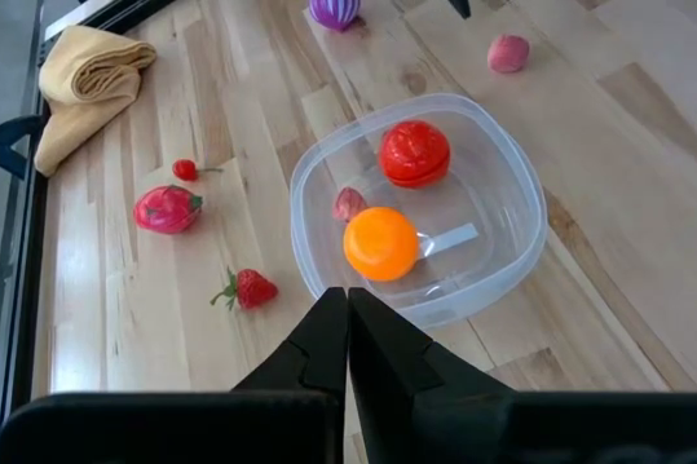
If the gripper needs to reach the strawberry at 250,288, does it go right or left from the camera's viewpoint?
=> Left
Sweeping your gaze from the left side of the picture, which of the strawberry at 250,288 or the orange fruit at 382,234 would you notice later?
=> The orange fruit
